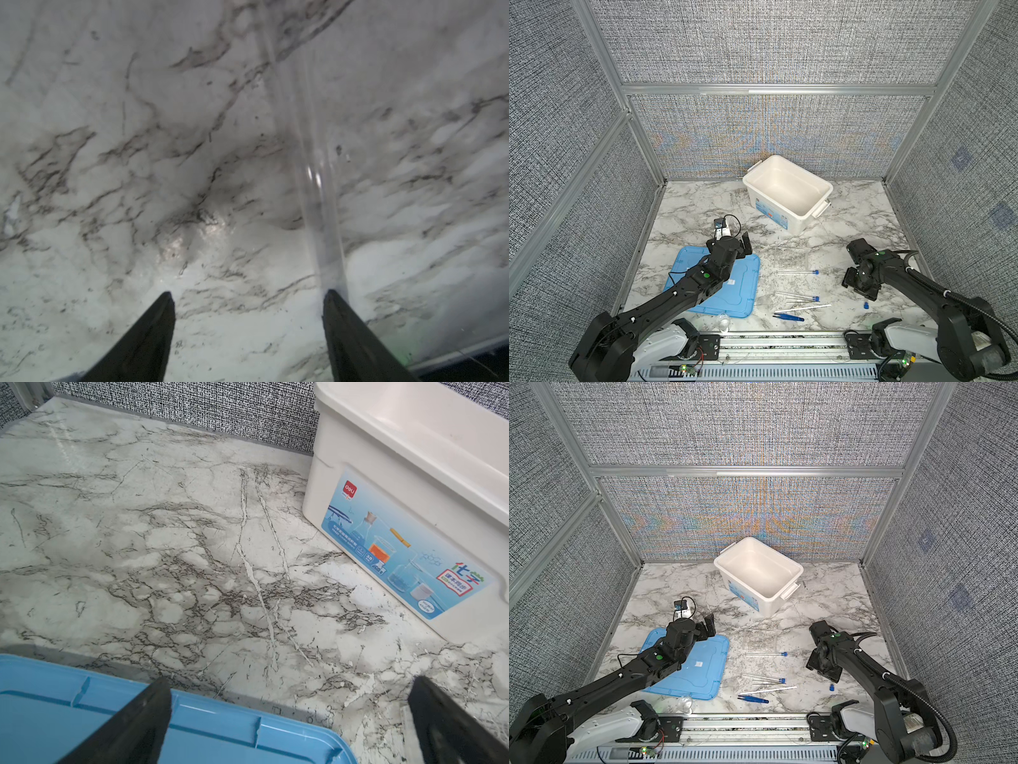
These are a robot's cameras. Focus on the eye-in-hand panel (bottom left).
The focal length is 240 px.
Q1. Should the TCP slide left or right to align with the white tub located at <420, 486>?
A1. right

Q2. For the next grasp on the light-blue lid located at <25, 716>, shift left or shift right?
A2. left

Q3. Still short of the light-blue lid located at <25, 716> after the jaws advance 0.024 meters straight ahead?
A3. yes

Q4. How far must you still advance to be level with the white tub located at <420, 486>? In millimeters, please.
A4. 165 millimeters

